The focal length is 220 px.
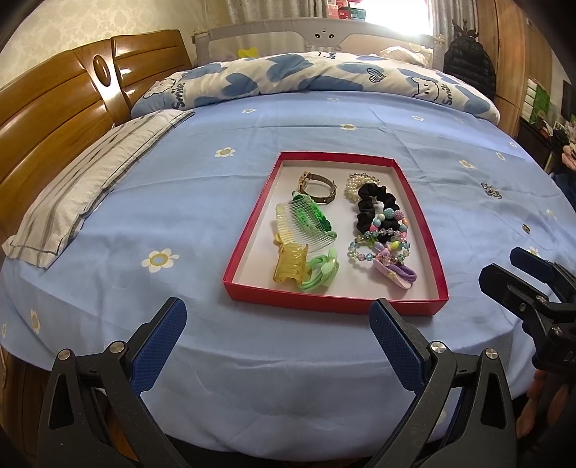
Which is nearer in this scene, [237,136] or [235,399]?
[235,399]

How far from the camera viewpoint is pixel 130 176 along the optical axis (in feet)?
1.467

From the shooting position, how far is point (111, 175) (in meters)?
0.432

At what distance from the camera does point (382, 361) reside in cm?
15.0

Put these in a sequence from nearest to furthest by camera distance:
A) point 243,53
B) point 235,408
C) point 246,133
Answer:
point 235,408 < point 246,133 < point 243,53

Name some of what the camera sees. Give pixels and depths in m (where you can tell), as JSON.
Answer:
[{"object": "striped pillow", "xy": [94, 187], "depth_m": 0.384}, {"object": "green comb", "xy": [306, 223], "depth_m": 0.271}, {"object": "purple hair tie", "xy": [394, 274]}, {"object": "black scrunchie", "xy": [376, 208]}, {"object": "folded blue-and-white duvet", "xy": [324, 75], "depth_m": 0.738}, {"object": "wooden headboard", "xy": [54, 118]}]

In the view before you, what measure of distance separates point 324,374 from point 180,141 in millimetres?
640

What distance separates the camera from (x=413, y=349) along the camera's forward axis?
2.52 inches

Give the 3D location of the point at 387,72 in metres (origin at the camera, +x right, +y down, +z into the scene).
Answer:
(0.498, -0.747, 0.714)

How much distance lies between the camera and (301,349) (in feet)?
0.553

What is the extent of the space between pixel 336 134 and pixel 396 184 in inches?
8.98

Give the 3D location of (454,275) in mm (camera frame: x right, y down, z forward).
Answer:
(209, 46, 199)

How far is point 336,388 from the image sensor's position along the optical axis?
0.142 meters

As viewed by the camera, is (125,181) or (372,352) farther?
(125,181)

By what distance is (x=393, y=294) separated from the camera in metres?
0.196

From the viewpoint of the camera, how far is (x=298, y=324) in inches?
7.32

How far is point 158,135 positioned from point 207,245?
0.561 m

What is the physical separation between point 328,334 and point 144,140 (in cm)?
69.5
